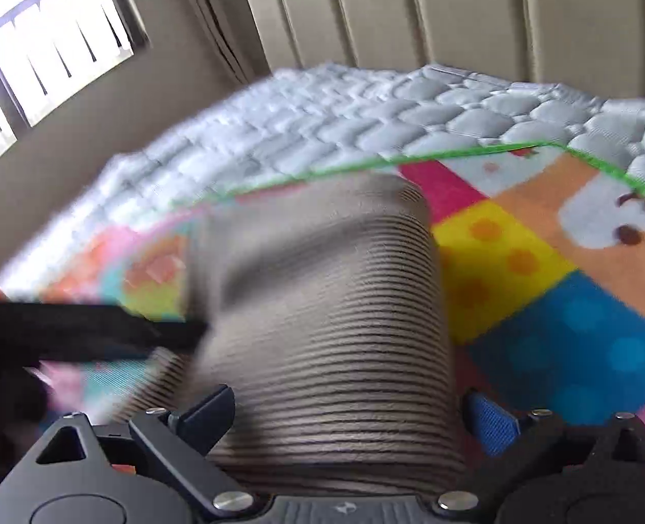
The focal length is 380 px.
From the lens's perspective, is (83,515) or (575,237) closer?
(83,515)

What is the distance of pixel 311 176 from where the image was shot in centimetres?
39.9

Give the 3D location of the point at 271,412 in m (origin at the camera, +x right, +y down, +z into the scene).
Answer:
(-0.017, 0.049, 0.119)

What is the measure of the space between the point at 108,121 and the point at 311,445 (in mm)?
1730

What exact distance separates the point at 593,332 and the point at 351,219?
145mm

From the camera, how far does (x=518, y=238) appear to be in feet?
0.79

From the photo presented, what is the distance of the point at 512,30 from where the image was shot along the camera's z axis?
41.6 cm

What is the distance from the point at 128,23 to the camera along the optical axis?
4.307 ft

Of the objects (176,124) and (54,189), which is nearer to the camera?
(54,189)

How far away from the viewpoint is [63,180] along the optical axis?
1.35m

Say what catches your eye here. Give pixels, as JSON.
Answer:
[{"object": "window", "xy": [35, 39]}]

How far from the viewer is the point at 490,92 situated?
45.5 cm

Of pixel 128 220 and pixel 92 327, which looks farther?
pixel 128 220

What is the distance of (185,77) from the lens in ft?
4.96

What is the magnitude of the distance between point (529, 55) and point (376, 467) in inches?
21.69

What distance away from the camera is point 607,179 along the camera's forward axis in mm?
243

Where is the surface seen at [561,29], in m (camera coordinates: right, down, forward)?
(0.300, -0.315, 0.356)

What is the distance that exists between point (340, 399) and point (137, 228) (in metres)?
0.42
